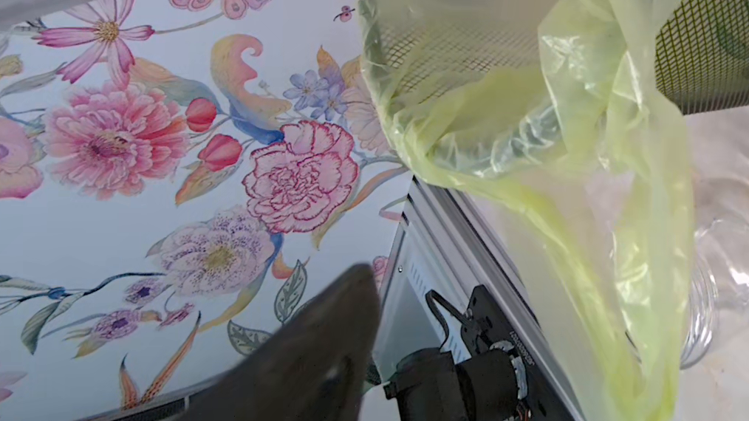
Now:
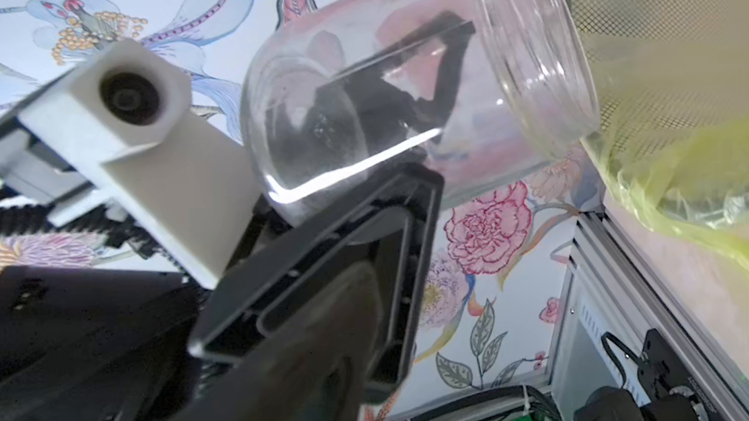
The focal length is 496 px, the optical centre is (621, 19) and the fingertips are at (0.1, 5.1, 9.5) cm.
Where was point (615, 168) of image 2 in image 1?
[394, 110]
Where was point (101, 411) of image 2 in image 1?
out of view
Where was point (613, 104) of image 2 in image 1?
[414, 40]
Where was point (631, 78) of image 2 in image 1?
[439, 12]
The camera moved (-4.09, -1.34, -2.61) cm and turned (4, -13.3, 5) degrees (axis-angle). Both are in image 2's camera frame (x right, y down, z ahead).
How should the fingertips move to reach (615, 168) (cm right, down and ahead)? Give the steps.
Match in image 1: (394, 110)
Lens distortion: small
Without the rotation = (394, 110) rotated by (-4, 13.3, -5) degrees = (529, 152)
Shift in x = 529 - 615 = -86 px
Pixels from centre = 529 - 621 = -92 px
Depth = (focal length * move right - pixels from centre * move ahead) / shift = (496 * (-4.09) - (-92) * (-2.61)) / (-86) = (-2028.64 - 240.12) / (-86) = -2268.76 / (-86) = 26.4 cm
Right of the camera ~ -0.3 cm
Down from the camera ~ 7.4 cm
Offset = (right, down, depth) - fingertips = (-0.3, 7.4, 26.4) - (0.1, 5.1, 9.5) = (-0.4, 2.3, 16.9) cm
Is that point where the fingertips would close? no
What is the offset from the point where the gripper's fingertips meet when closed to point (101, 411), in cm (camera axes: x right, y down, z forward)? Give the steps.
Match in image 1: out of view, so can't triangulate
Estimated depth ~ 17.6 cm
Right of the camera ~ -18.5 cm
Down from the camera ~ 13.0 cm
Offset = (right, down, depth) - fingertips = (-18.5, 13.0, 17.6) - (0.1, 5.1, 9.5) = (-18.6, 7.9, 8.1) cm
Is that point where the fingertips would close? no
